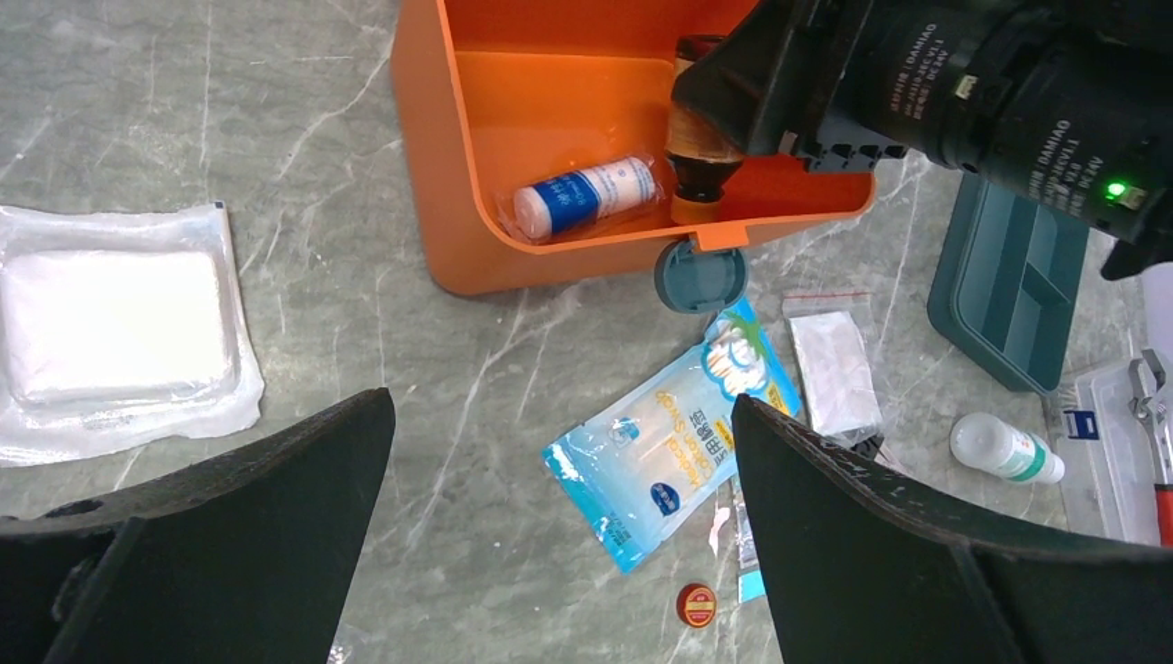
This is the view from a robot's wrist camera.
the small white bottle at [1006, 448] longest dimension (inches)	4.1
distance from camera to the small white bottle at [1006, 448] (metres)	0.466
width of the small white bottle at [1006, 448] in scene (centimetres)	4.4
